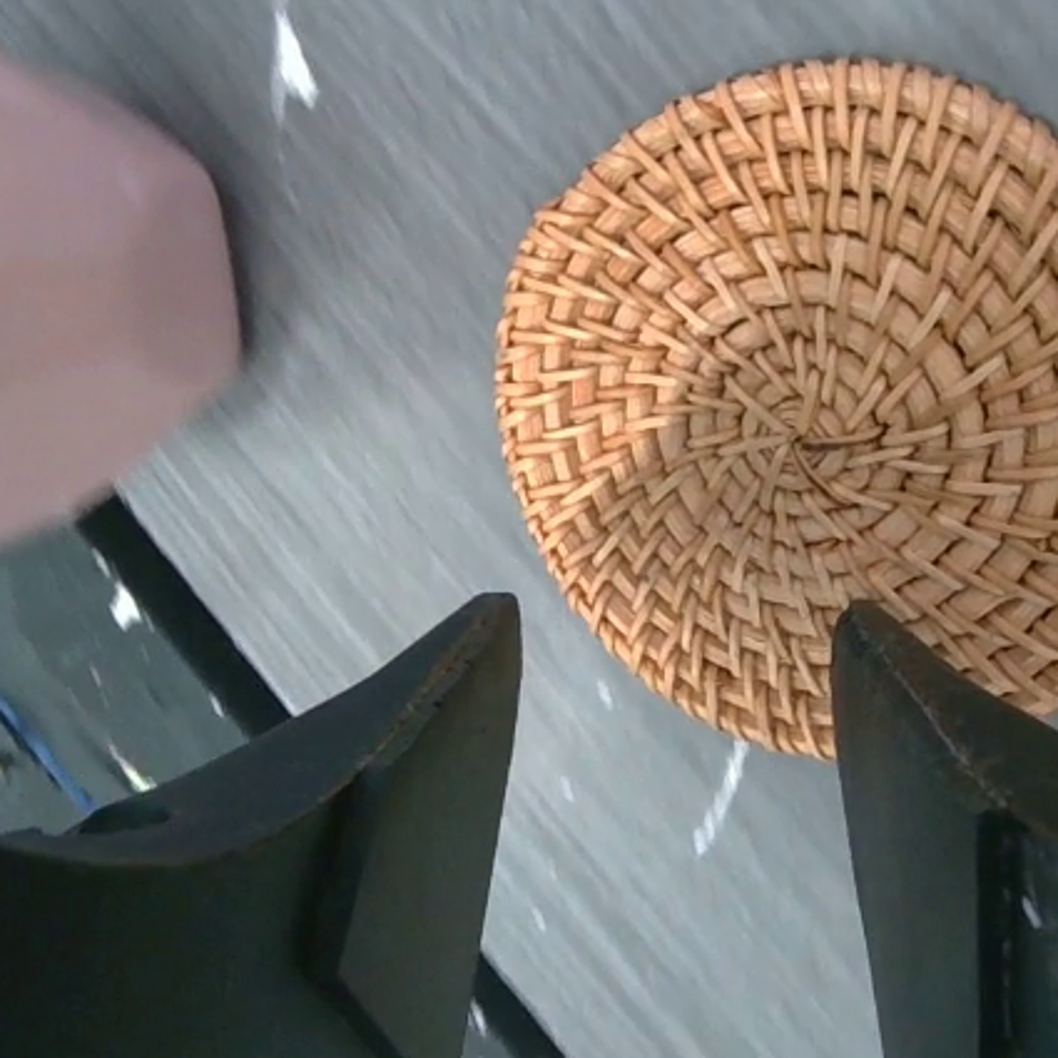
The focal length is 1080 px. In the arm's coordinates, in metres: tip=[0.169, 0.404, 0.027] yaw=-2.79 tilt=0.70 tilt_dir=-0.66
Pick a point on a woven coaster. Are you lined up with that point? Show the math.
Woven coaster: pixel (855, 397)
Where the gripper would land if lowered straight down: (696, 598)
Gap right in the image ≈ 0.022 m
Gap up in the image ≈ 0.031 m
Image right, in the arm's axes = (cos(yaw), sin(yaw)) = (cos(-2.79), sin(-2.79)) = (-0.939, -0.344)
Image up, in the arm's axes = (-sin(yaw), cos(yaw)) = (0.344, -0.939)
Move = gap right × image right + gap up × image up = 0.022 × (-0.939, -0.344) + 0.031 × (0.344, -0.939) = (-0.010, -0.037) m
Goal = tip + move = (0.169, 0.404) + (-0.010, -0.037) = (0.159, 0.367) m
Length of the move = √((-0.010)² + (-0.037)²) = 0.038 m
Lined up (within 0.02 m)? 0.038 ≥ 0.02, so no
